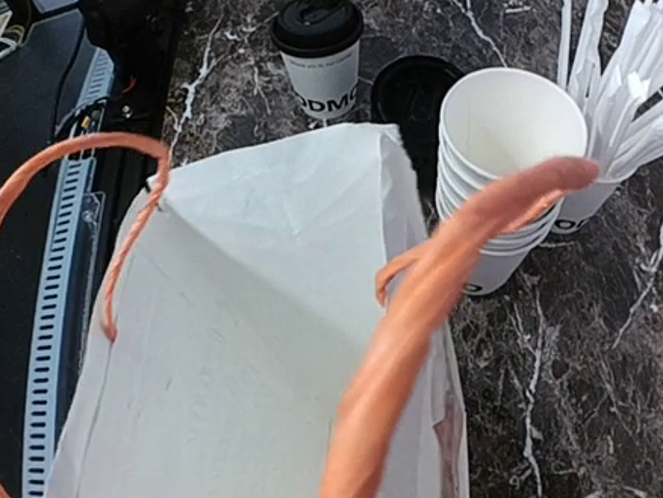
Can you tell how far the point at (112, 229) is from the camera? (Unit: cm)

About 50.9 centimeters

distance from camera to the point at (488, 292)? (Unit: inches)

About 17.3 inches

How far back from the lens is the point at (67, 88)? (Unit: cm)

About 62.4 centimeters

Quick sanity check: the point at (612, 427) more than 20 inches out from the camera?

No

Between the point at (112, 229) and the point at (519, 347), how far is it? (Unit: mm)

About 412 millimeters

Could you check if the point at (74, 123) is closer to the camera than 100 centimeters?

Yes

